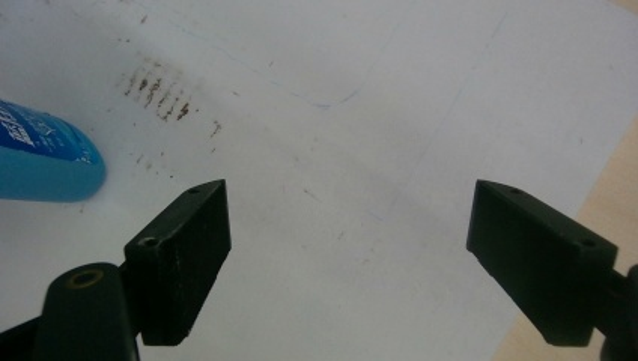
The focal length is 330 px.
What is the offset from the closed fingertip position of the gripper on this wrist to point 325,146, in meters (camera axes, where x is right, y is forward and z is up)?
(-0.003, 0.153, 0.034)

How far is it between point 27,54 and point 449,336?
0.431m

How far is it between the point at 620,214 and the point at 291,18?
0.303m

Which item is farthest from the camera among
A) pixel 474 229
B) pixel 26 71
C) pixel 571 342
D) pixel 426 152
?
pixel 26 71

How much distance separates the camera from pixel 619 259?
24.1cm

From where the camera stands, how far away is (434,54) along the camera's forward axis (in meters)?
0.269

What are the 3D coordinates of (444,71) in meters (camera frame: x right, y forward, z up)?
(0.103, 0.266, 0.089)

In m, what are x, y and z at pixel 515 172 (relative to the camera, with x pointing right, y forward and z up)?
(0.153, 0.253, 0.006)

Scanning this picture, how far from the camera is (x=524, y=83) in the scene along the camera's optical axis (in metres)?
0.261

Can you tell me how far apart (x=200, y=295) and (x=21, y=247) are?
298 millimetres

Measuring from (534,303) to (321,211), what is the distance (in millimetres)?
191

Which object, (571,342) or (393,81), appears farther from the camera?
(393,81)

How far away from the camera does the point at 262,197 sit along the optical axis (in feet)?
0.868

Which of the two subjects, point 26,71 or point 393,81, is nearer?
point 393,81

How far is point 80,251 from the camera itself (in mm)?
270

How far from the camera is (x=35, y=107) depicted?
0.944 ft

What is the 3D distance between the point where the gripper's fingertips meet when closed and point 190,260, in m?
0.055

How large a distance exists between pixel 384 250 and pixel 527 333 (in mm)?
120

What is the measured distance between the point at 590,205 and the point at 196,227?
29.1 centimetres

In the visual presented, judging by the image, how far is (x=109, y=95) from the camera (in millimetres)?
284

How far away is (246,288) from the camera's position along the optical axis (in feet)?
0.845

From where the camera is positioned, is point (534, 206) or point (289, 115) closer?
point (534, 206)

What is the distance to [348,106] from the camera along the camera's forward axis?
26.8 centimetres

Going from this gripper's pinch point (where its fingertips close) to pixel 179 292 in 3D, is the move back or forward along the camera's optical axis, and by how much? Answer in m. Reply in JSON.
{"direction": "back", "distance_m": 0.044}

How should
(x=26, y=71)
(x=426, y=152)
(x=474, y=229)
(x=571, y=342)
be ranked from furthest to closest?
(x=26, y=71) > (x=426, y=152) > (x=474, y=229) > (x=571, y=342)

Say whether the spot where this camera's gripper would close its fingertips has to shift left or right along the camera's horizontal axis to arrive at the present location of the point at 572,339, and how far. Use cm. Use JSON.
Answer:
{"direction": "right", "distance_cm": 4.5}

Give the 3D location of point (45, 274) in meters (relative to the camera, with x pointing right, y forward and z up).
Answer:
(-0.227, 0.270, -0.079)
